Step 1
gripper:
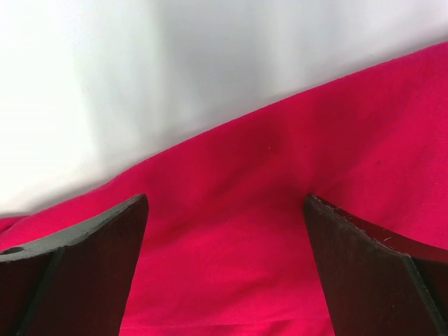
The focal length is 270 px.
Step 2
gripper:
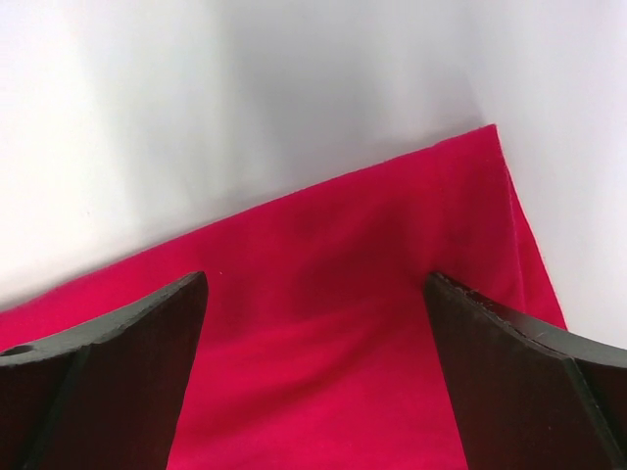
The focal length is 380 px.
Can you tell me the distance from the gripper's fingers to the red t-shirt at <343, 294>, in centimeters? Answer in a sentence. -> It's 1.7 cm.
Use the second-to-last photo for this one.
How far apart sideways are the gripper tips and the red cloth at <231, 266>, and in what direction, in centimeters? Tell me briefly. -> About 0.4 cm right, I think.
